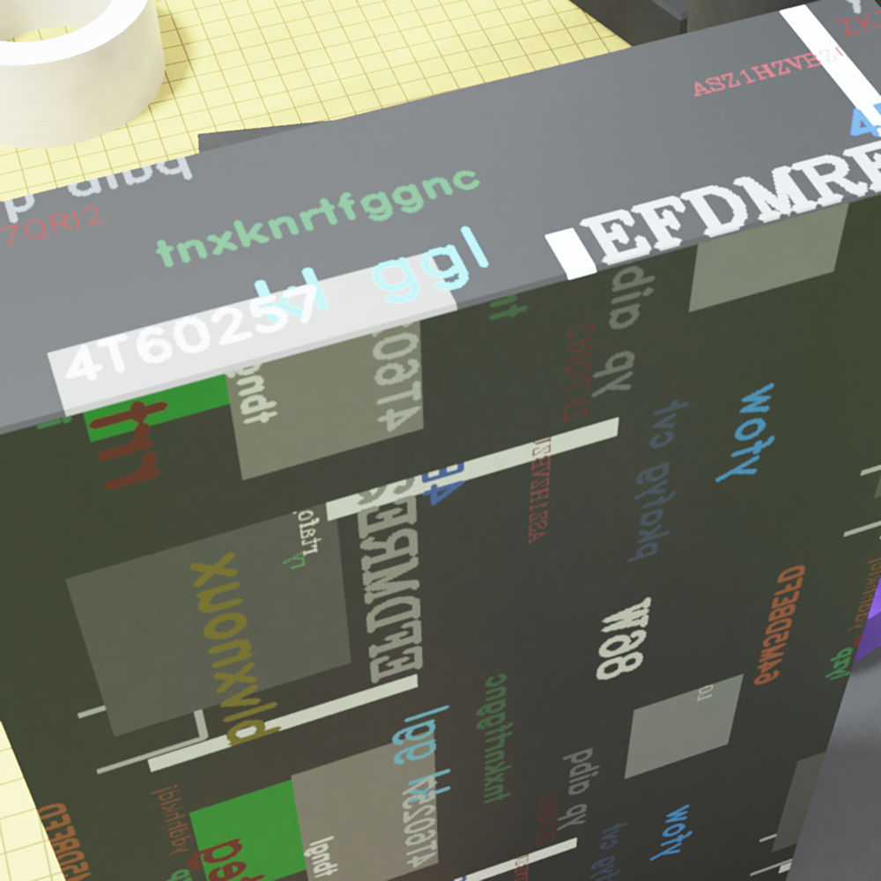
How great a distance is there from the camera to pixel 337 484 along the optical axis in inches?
12.82

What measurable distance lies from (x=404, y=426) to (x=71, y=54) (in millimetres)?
505

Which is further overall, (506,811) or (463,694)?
(506,811)

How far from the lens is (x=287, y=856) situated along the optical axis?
42.7cm

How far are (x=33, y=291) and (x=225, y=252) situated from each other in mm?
34

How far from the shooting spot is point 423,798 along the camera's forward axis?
1.410 feet

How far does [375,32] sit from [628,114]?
0.544m

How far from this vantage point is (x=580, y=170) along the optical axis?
0.323 metres

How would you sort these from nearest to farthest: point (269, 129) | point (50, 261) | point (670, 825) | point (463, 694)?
point (50, 261) < point (463, 694) < point (670, 825) < point (269, 129)

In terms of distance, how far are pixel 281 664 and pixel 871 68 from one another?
170 mm

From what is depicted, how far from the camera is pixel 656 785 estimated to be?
0.471 metres

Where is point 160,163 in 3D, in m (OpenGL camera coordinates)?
(-0.052, 0.052, -0.325)

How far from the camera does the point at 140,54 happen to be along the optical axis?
0.799 metres

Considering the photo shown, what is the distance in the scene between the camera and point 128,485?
30.5cm

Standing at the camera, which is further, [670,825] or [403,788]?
[670,825]

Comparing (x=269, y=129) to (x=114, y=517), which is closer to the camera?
(x=114, y=517)

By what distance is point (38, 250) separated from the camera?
1.020 ft

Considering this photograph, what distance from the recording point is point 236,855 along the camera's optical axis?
417 mm

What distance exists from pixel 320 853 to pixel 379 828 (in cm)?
1.6

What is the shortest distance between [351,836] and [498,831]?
0.152 feet

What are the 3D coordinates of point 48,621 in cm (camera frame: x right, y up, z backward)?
(-7.4, -3.4, -32.5)

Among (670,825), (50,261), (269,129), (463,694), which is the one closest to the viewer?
(50,261)

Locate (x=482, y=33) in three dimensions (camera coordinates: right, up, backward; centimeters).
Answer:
(2.1, 20.0, -85.2)
